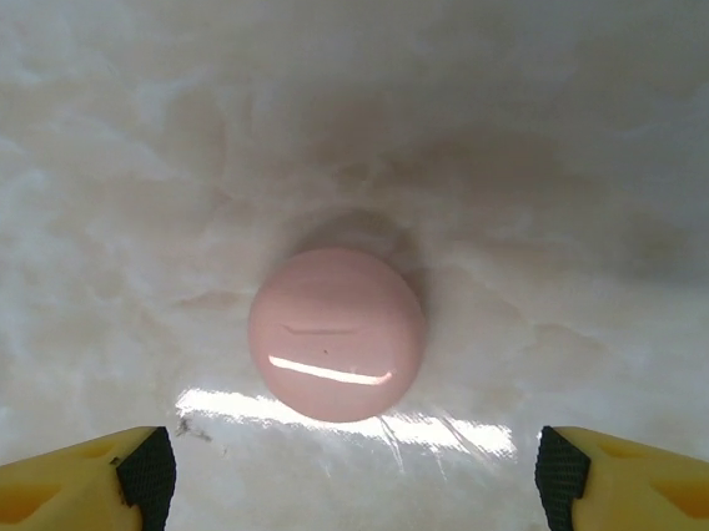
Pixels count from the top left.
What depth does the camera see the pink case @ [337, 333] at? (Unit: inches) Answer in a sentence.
The camera is 5.0 inches from the pink case @ [337, 333].

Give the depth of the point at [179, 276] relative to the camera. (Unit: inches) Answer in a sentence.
The camera is 6.1 inches from the point at [179, 276].

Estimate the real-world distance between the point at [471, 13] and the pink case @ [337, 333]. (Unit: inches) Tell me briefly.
Around 3.5 inches.

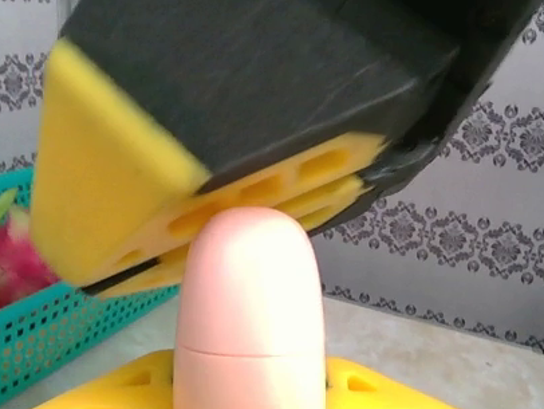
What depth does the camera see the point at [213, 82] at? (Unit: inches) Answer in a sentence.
The camera is 3.0 inches from the point at [213, 82].

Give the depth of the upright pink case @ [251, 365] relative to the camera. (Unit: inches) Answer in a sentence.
The camera is 2.5 inches from the upright pink case @ [251, 365].

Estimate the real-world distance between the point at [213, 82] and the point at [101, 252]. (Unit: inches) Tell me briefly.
Around 1.3 inches.

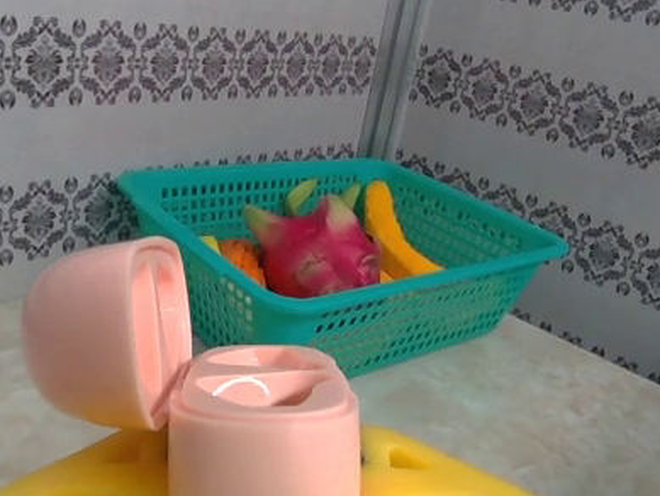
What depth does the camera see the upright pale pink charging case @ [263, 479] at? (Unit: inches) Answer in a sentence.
The camera is 2.5 inches from the upright pale pink charging case @ [263, 479].

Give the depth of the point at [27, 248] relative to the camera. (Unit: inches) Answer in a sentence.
The camera is 21.5 inches from the point at [27, 248].

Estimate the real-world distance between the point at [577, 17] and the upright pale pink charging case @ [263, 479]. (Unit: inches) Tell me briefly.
Around 29.1 inches.

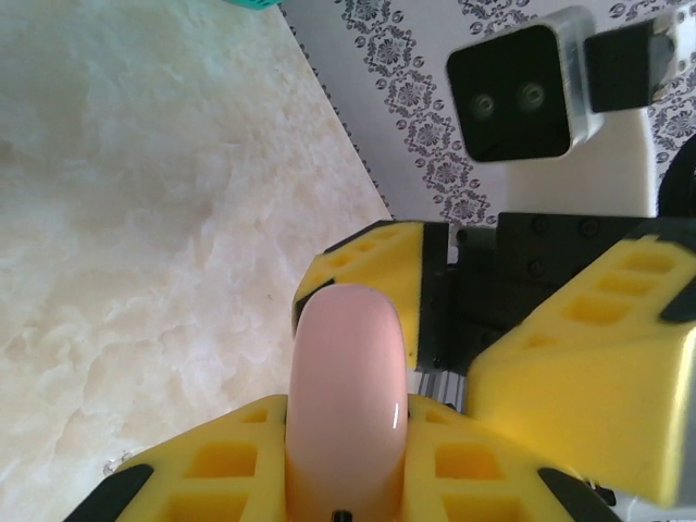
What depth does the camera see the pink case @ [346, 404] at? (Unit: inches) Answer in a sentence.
The camera is 2.6 inches from the pink case @ [346, 404].

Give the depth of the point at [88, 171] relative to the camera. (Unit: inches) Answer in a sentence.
The camera is 9.0 inches from the point at [88, 171].

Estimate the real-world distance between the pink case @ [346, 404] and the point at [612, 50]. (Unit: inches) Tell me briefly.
Around 5.0 inches.

